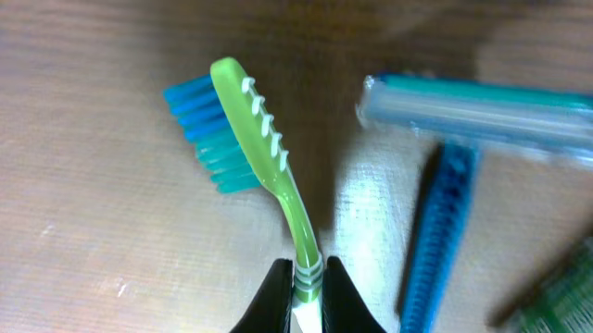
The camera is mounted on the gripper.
Distance from the razor @ (435, 241) to the green toothbrush @ (264, 139) (cm)? Answer: Around 6.5 cm.
Let me know the depth of the green toothbrush @ (264, 139). [cm] Answer: Around 7.6 cm.
what's the real distance pixel (300, 30) to pixel (168, 60)
[cm] Answer: Around 3.3 cm.
So how far away from us is the razor @ (435, 241) in this picture (cm)? Answer: Around 9.6 cm.
So how far away from us is pixel (296, 42) in this picture (cm)? Answer: Around 6.7 cm.
What is the distance between the camera and pixel (373, 75) (cm)? Answer: Around 7.0 cm.
Could you tell me how far apart pixel (296, 42) and pixel (331, 161) really are (cm)? Answer: Around 3.3 cm.
